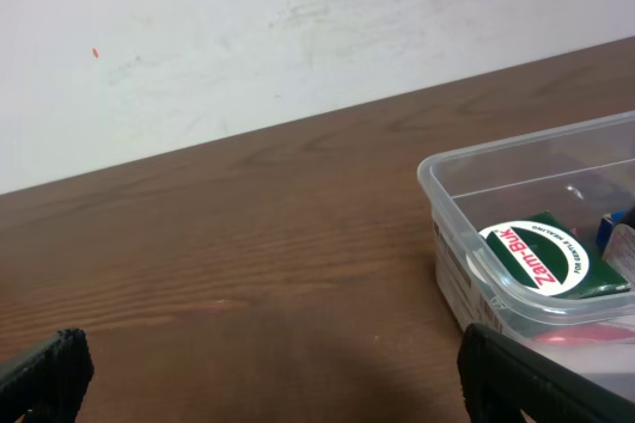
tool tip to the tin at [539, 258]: 19 cm
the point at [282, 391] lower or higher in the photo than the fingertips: lower
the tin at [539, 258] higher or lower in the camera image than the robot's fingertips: higher
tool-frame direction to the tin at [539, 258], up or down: down
